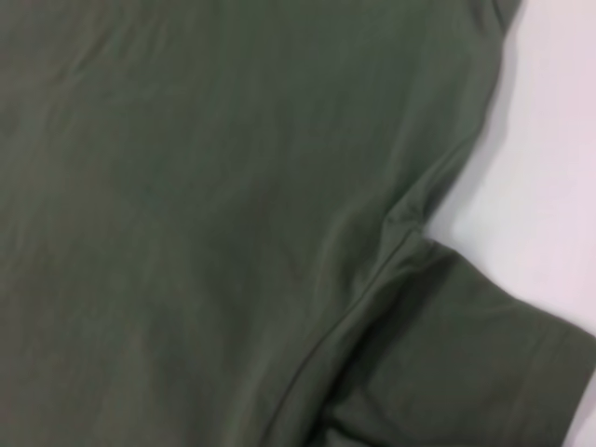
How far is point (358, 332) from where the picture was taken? About 23.3 cm from the camera.
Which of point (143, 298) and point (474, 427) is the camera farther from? Point (143, 298) lies farther out.
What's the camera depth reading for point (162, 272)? Depth: 28.2 cm.
